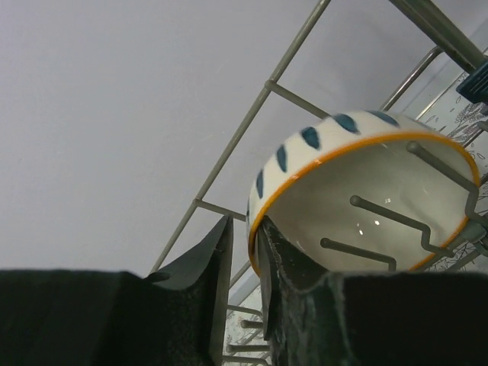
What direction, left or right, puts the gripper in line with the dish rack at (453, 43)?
My answer: right.
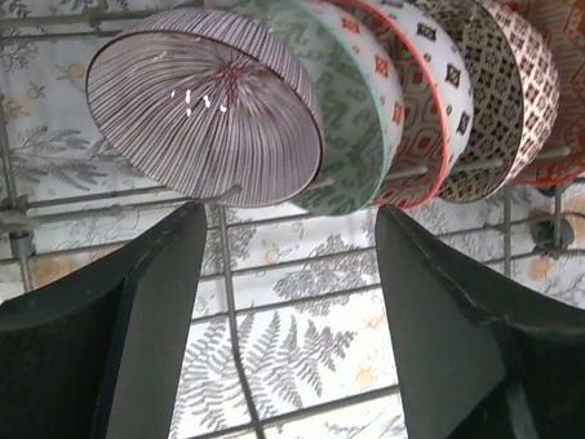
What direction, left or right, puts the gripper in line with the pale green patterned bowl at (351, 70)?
My answer: right.
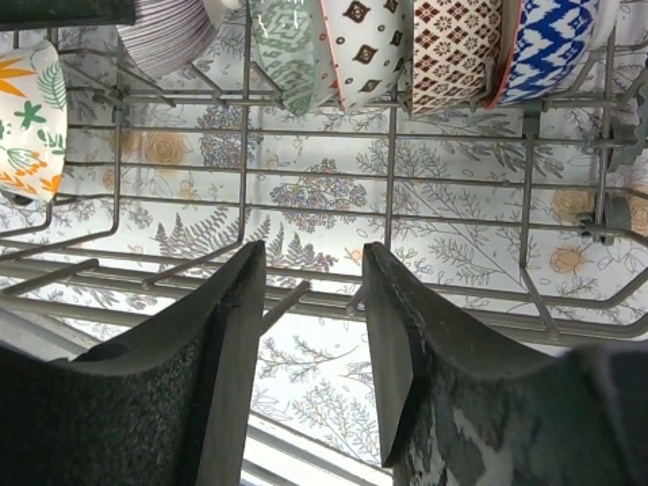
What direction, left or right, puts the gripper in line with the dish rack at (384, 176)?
My answer: right.
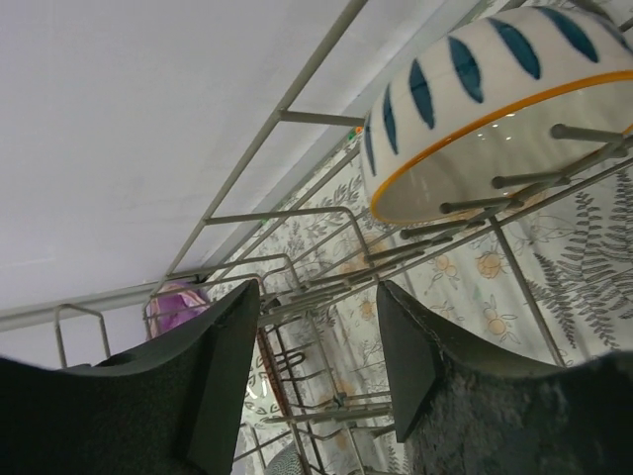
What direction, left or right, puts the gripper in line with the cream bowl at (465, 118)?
My answer: right.
